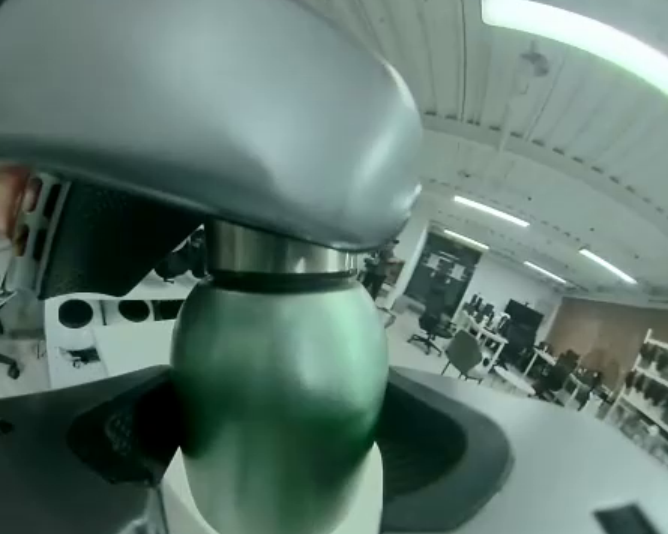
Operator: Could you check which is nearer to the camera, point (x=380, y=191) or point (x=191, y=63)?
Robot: The nearer one is point (x=191, y=63).
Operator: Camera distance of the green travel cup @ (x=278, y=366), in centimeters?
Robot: Estimated at 5.6 centimetres.
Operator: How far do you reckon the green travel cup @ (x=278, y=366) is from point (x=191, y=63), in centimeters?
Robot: Somewhere around 7.4 centimetres.
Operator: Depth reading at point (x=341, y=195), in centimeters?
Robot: 5.3 centimetres.
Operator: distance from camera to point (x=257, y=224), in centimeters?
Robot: 5.0 centimetres or so.
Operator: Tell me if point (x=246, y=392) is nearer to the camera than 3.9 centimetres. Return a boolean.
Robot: False
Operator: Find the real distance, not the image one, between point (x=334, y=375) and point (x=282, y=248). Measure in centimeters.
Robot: Close to 3.9 centimetres.
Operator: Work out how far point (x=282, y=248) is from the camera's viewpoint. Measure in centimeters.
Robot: Around 6.0 centimetres.
